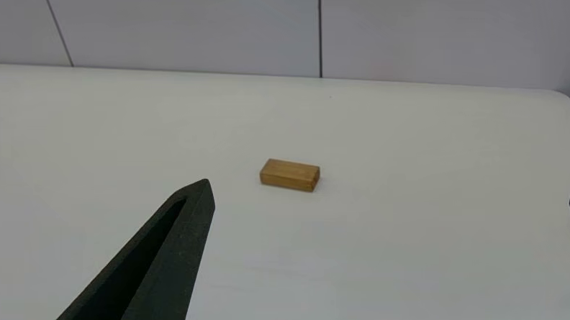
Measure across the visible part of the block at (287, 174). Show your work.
True size ≈ 6.2 cm
Edge pixels: (261, 170), (318, 179)
Size in pixels = sqrt((318 - 261)^2 + (179 - 170)^2) = 58 px
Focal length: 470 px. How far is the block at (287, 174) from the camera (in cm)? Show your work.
Depth = focal length * true size / size in pixels = 470 * 6.2 / 58 = 50.2 cm
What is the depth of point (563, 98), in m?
0.658
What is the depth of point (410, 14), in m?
0.614
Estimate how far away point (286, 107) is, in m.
0.623
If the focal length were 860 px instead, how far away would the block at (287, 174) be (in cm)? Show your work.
Depth = focal length * true size / size in pixels = 860 * 6.2 / 58 = 91.9 cm
